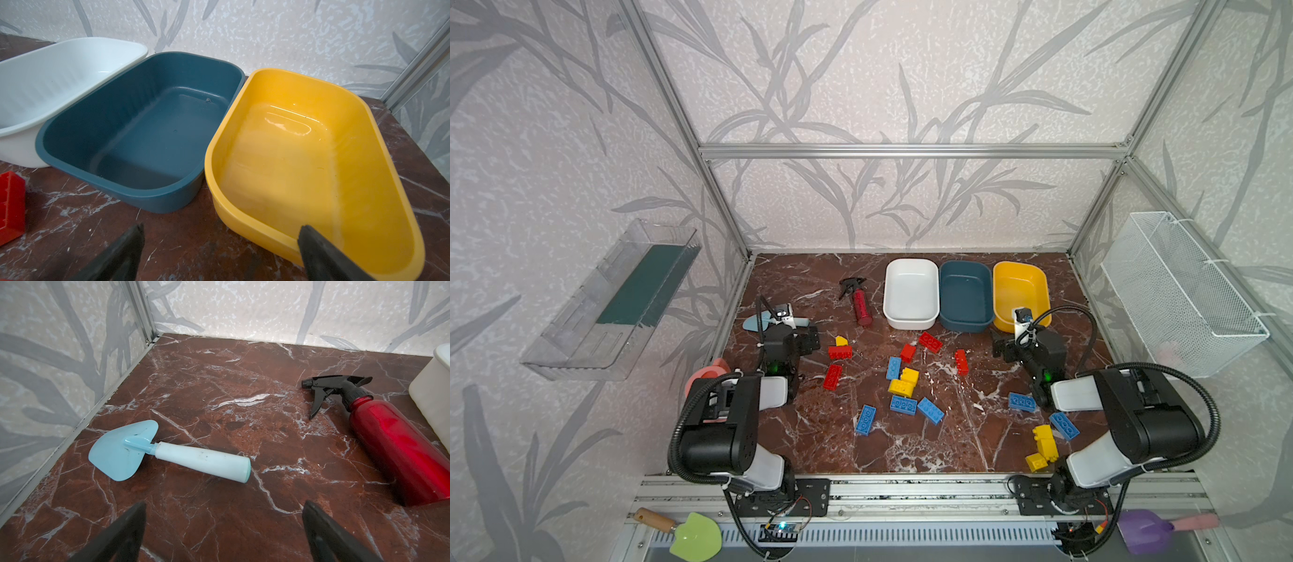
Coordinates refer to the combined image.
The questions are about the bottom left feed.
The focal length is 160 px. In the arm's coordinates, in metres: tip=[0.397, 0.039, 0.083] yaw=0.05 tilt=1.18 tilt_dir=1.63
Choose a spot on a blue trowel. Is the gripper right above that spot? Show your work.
Blue trowel: pixel (170, 455)
Going straight down, the gripper lands at: (224, 532)
Offset right in the picture: about -0.056 m
Offset up in the picture: about 0.062 m
Picture right, in the arm's axes = (cos(yaw), sin(yaw)) = (cos(0.05), sin(0.05)) = (0.999, 0.050)
Picture up, in the arm's axes = (-sin(yaw), cos(yaw)) = (-0.050, 0.999)
Move = offset right * picture right + offset up * picture up = -0.056 * (0.999, 0.050) + 0.062 * (-0.050, 0.999) = (-0.059, 0.059) m
New position = tip + move = (0.397, 0.039) + (-0.059, 0.059) = (0.338, 0.098) m
Distance to move = sqrt((-0.059)^2 + 0.059^2) = 0.083 m
Lined up (within 0.02 m)? 0.083 >= 0.02, so no
